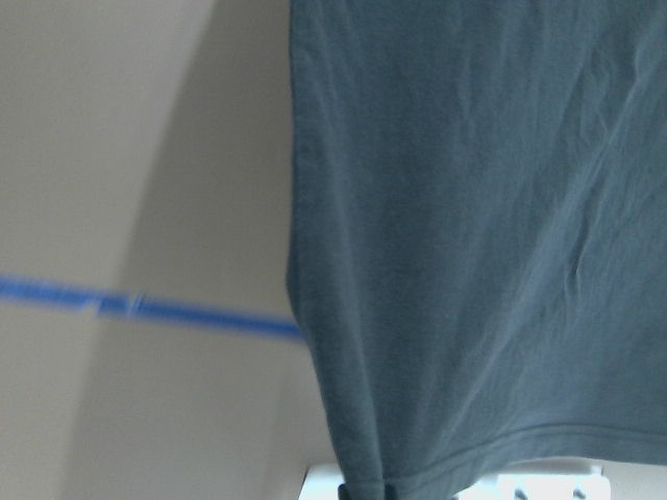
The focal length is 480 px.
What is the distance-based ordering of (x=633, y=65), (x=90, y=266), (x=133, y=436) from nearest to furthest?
(x=90, y=266) < (x=133, y=436) < (x=633, y=65)

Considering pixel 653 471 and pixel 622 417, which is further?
pixel 653 471

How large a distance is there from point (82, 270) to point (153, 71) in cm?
10.3

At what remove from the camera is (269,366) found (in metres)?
0.285

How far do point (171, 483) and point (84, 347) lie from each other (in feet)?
0.324

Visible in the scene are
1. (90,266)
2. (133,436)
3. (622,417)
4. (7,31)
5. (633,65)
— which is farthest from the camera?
(622,417)

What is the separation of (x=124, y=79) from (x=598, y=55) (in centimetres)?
26.3

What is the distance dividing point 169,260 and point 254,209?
0.170 ft

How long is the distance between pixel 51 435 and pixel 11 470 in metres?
0.026

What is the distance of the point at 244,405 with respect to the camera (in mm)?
286

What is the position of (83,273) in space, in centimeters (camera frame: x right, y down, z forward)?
(-12.4, 1.0, 23.9)

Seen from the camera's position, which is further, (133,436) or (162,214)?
(133,436)

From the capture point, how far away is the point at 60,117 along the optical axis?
0.724ft

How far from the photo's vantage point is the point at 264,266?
27.0 centimetres

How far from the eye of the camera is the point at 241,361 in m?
0.279

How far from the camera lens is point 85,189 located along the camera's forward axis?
0.759ft

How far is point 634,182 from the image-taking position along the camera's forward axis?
0.319 meters

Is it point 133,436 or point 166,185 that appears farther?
point 133,436

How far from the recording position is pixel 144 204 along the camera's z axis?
0.793 feet

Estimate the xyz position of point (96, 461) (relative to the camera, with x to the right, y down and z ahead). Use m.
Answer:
(-0.130, 0.115, 0.264)

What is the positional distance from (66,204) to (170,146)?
0.183 ft

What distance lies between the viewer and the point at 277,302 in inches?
10.91

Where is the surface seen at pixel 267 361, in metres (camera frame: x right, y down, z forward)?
(-0.039, 0.064, 0.285)
